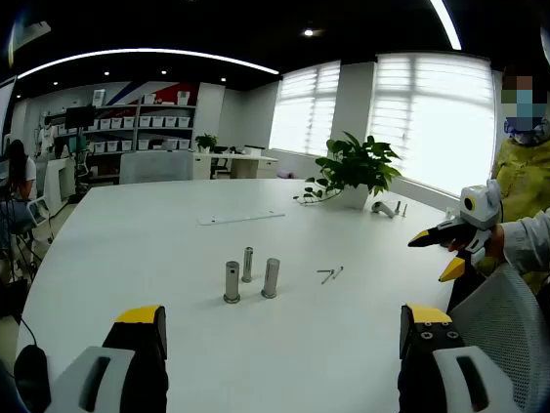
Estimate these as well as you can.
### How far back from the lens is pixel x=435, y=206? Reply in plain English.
From the lens, pixel x=435, y=206 is about 178.2 centimetres away.

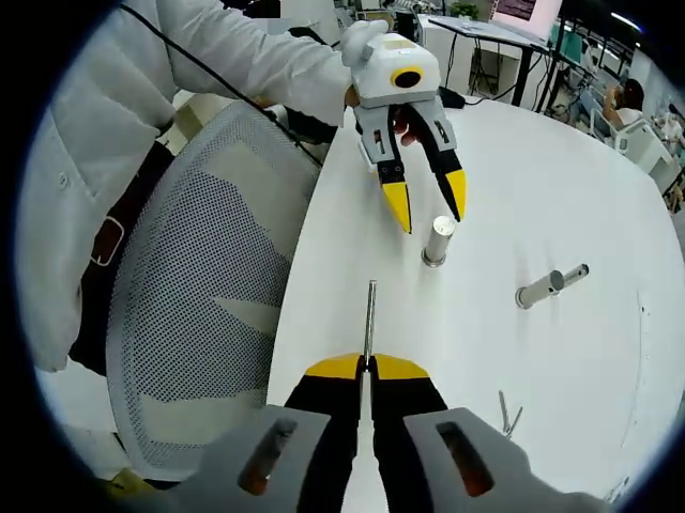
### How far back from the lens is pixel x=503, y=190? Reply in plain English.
From the lens, pixel x=503, y=190 is about 25.6 centimetres away.

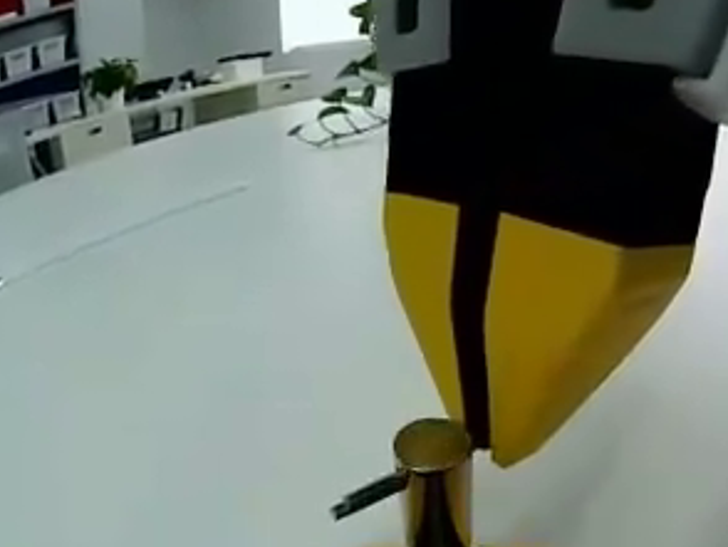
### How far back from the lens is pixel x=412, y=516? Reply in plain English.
From the lens, pixel x=412, y=516 is about 8.7 centimetres away.

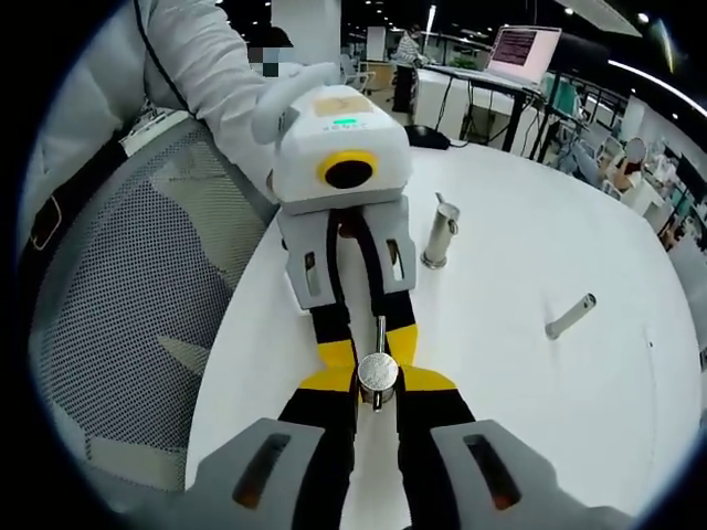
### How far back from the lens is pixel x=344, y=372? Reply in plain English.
From the lens, pixel x=344, y=372 is about 10.0 centimetres away.

